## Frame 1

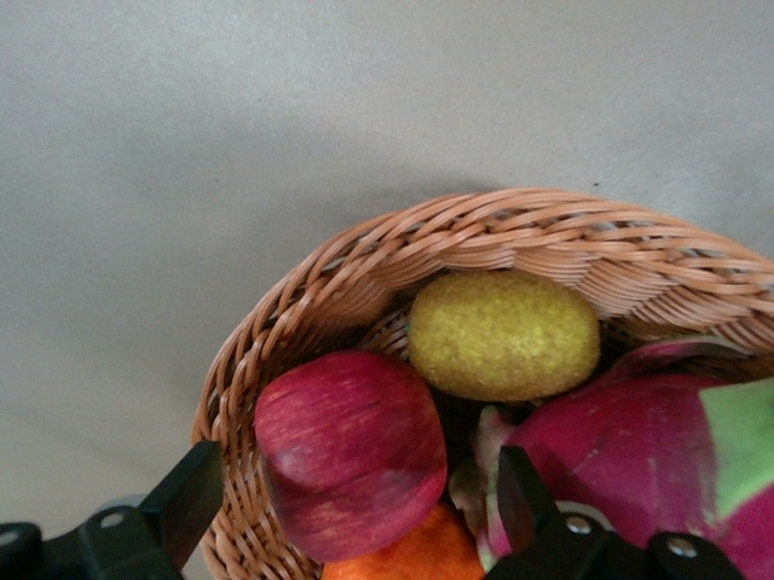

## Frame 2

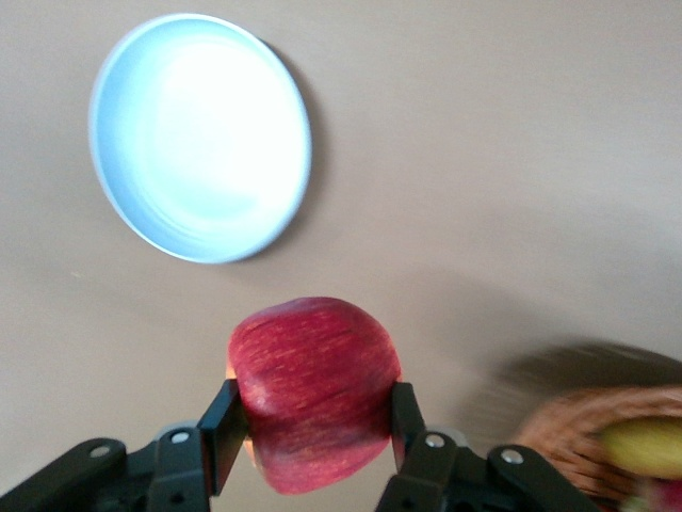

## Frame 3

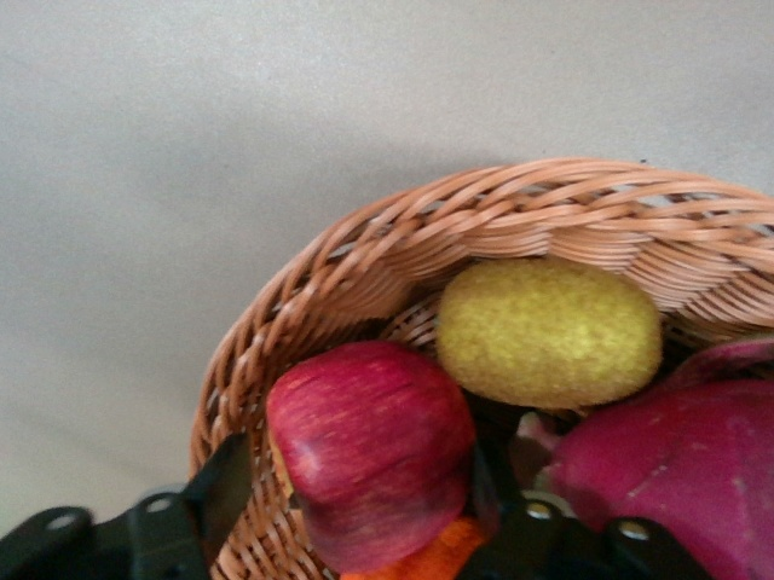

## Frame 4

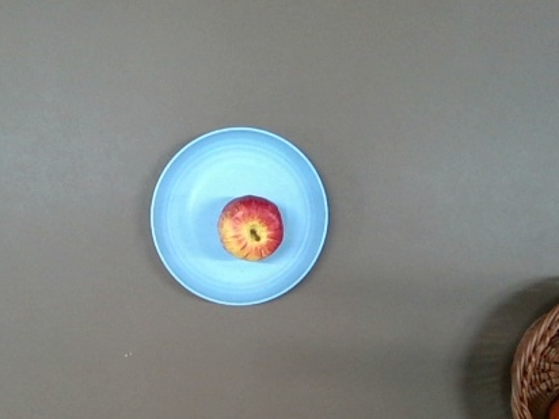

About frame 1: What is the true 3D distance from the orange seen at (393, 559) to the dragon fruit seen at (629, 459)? Roughly 9.5 centimetres.
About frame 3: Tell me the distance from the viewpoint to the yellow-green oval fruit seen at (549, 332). It's 12.8 centimetres away.
